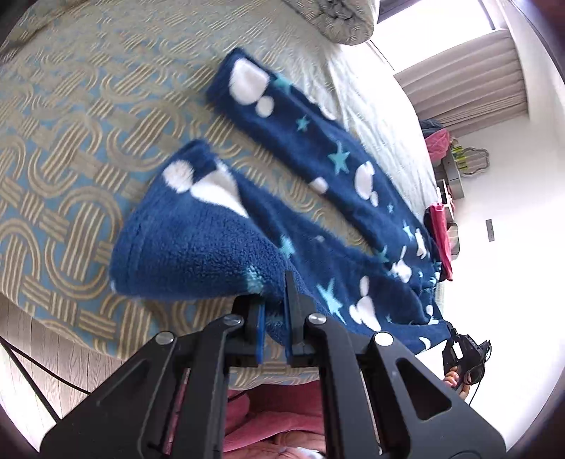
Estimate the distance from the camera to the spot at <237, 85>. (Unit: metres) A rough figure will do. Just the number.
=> 0.20
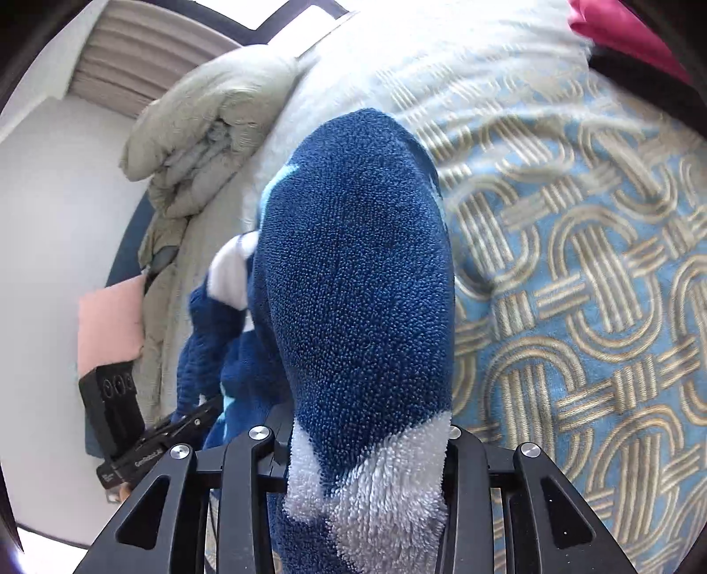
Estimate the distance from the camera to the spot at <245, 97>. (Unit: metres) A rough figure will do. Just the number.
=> 0.49
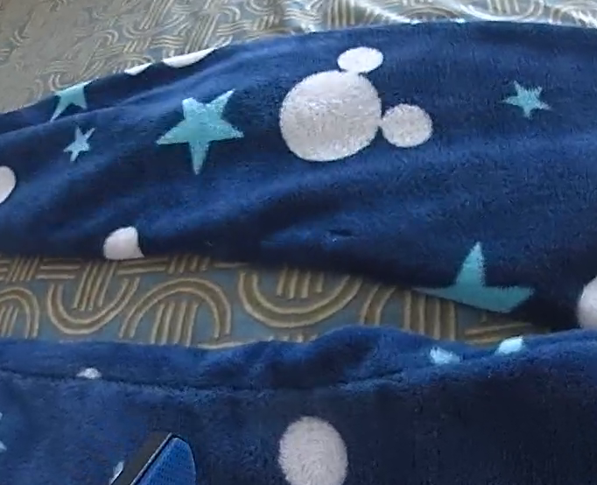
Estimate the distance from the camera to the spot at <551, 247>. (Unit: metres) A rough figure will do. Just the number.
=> 0.23
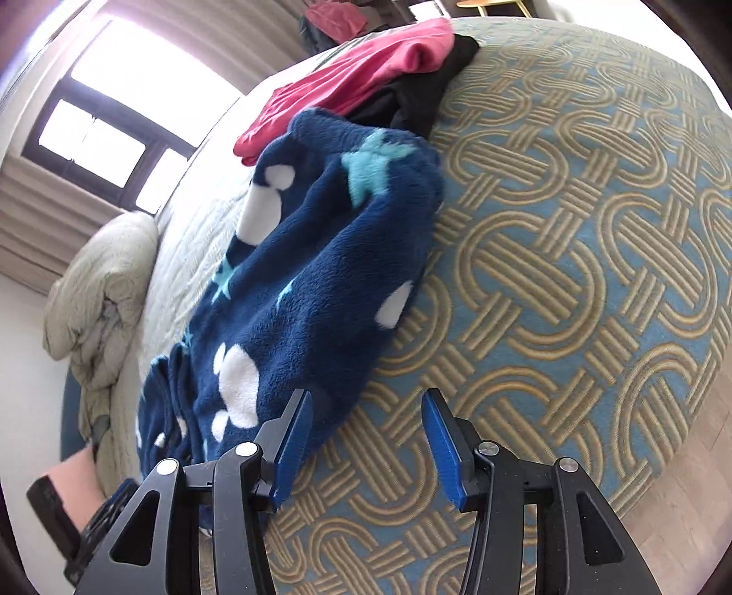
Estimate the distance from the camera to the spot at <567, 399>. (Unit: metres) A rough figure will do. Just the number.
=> 0.12
